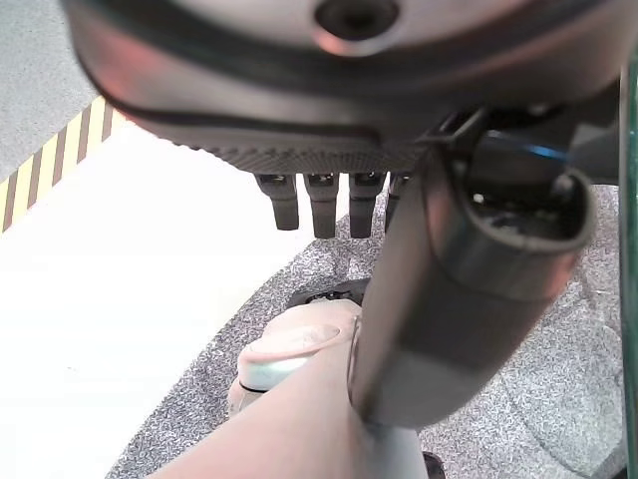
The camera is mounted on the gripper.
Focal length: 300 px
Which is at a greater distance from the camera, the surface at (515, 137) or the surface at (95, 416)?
The surface at (95, 416).
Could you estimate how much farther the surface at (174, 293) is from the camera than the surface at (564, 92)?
0.467 m.
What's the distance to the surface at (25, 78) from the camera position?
0.573 m.
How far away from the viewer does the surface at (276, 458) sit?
0.097 m.
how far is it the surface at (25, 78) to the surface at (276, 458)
0.863 m.
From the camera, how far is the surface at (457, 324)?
0.076 m.
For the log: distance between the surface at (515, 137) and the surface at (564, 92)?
0.016 m.
